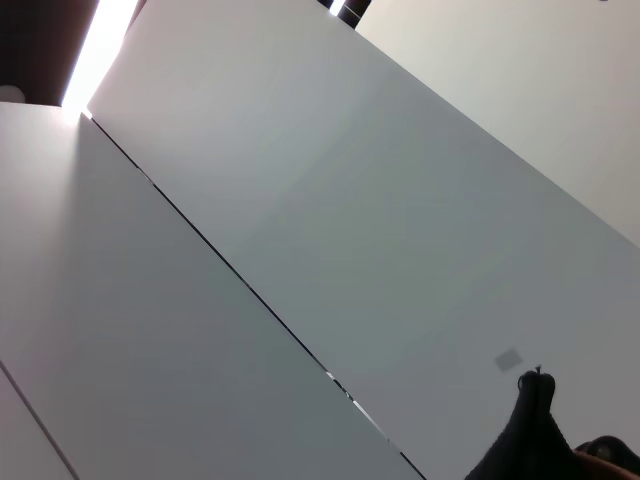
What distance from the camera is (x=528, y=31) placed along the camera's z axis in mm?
1399

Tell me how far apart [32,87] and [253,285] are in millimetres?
2299

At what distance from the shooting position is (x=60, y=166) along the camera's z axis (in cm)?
90.7

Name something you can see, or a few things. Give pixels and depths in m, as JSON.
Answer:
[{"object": "bright strip light", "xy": [95, 45], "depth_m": 2.603}]

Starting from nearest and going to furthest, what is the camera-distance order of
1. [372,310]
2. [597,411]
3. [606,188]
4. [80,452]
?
[80,452] < [597,411] < [372,310] < [606,188]

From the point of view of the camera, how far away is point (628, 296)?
2.201 feet

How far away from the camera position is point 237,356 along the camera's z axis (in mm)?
766

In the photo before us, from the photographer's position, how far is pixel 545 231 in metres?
0.71

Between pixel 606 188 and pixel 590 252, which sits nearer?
pixel 590 252

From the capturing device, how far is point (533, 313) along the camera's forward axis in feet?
2.35

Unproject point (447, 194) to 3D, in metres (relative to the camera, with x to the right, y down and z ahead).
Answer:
(0.168, -0.061, 0.764)

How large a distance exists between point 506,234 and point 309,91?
13.27 inches

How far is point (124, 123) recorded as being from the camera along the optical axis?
102.3cm

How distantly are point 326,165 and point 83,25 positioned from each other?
82.97 inches

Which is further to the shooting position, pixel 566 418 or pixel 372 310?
pixel 372 310

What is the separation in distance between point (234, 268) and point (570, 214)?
18.41 inches

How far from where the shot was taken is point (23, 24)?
96.23 inches

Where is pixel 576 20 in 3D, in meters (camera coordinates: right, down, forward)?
(0.584, -0.495, 1.366)
